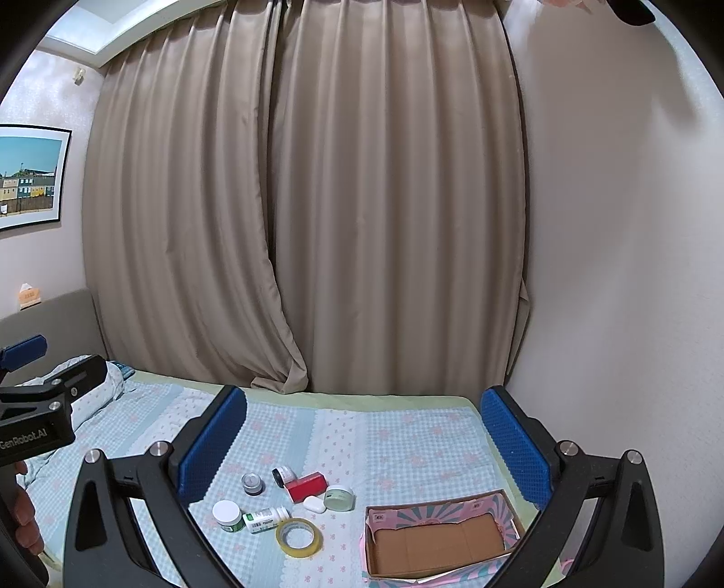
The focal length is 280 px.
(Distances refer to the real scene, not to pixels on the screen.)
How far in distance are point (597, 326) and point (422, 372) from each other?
2.288ft

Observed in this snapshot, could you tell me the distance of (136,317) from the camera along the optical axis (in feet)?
3.287

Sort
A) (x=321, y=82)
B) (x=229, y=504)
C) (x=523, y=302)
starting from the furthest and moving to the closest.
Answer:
(x=523, y=302) > (x=321, y=82) > (x=229, y=504)

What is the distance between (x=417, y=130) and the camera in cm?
78.7

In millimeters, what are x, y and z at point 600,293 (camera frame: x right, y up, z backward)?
(648, 35, -553)

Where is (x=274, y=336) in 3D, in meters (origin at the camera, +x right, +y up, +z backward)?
(-0.337, -0.115, -1.017)

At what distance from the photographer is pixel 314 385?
1.120 meters

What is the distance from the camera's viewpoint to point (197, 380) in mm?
1082

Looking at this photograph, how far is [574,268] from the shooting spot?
667 millimetres

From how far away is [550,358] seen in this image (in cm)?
78.0

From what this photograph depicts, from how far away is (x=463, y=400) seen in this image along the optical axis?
1.050 metres

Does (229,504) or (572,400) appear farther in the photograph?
(572,400)

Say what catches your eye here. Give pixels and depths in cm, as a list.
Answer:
- bed (407, 434): 86.2 cm

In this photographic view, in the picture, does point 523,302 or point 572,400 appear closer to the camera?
point 572,400

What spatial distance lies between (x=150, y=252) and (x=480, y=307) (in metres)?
1.377

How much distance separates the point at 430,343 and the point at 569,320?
53.3 cm

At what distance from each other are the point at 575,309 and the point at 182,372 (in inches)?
62.08

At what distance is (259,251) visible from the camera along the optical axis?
2.862 feet
